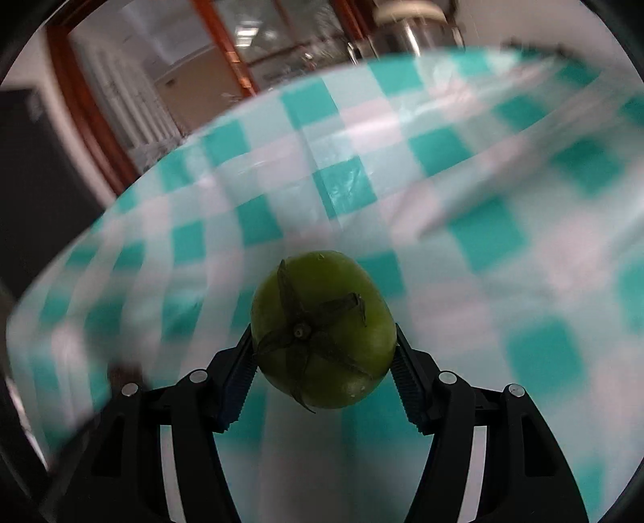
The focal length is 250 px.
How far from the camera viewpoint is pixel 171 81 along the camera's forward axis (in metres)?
2.419

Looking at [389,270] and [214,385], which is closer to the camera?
[214,385]

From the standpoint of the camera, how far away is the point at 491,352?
0.127 m

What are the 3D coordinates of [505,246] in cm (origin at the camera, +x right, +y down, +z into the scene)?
(13.8, -1.5, 15.1)

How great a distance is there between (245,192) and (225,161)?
2.00 inches

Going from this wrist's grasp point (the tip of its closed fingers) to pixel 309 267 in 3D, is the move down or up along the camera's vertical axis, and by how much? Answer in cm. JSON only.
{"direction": "up", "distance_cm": 3.6}

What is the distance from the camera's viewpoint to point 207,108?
105.95 inches

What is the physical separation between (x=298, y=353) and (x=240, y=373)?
0.089 feet

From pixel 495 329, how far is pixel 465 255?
67 millimetres

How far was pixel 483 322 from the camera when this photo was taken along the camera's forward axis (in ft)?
0.473

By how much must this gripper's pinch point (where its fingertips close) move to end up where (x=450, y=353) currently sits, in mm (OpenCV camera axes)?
(82, 21, 11)

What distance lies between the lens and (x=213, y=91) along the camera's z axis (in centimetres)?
258.7

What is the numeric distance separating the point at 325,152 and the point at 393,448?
27.6cm

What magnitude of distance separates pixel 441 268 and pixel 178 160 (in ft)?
1.130

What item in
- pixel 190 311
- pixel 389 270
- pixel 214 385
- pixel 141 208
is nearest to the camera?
pixel 214 385

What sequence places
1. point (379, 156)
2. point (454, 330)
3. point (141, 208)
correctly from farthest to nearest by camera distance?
point (141, 208) > point (379, 156) > point (454, 330)

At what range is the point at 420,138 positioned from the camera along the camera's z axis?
0.769ft

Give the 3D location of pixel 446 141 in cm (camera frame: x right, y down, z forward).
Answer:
(13.1, -13.3, 21.8)

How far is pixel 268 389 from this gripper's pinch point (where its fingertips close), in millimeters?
83

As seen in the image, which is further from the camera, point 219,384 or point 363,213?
point 363,213

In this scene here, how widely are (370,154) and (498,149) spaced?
0.139m

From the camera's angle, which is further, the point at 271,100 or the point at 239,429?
the point at 271,100

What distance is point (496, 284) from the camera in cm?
15.5

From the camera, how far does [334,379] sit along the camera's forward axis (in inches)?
3.02

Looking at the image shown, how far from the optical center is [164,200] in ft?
1.001

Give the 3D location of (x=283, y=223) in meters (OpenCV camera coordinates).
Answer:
(-0.047, -0.050, 0.282)

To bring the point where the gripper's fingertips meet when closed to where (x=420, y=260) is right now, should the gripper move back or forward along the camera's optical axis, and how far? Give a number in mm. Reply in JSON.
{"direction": "forward", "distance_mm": 75}
